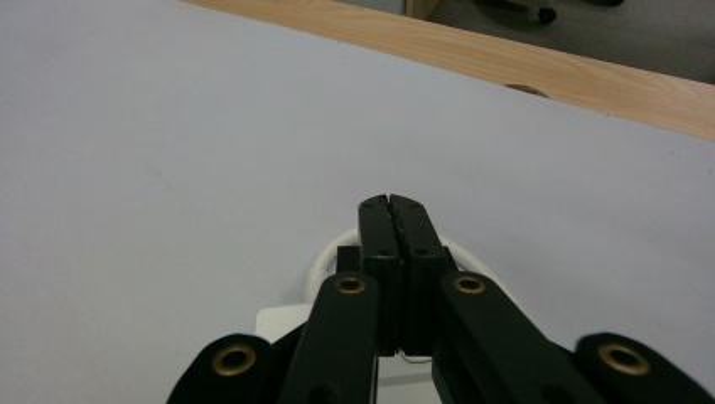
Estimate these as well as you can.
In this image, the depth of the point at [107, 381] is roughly 15.3 centimeters.
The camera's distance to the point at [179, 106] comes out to 26.3 centimeters.
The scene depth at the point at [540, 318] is 16.1 centimeters.
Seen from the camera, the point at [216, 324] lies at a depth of 16.6 centimeters.
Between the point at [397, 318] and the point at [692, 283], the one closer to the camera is the point at [397, 318].
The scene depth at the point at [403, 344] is 8.0 centimeters.
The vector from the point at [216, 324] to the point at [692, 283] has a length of 21.9 centimeters.
